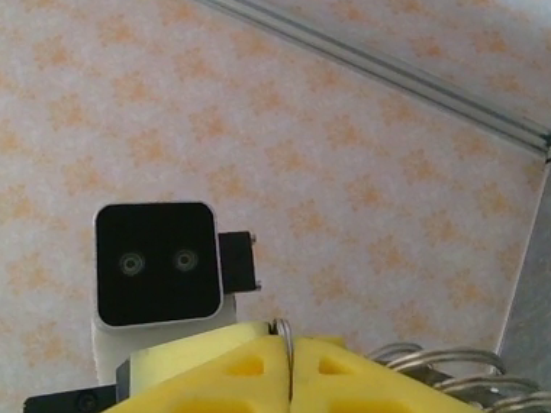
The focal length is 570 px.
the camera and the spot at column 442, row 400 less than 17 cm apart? yes
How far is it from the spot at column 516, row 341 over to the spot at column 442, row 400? 67.5 cm
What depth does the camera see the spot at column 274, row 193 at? 80.9 cm
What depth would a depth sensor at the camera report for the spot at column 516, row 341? 67.8 cm
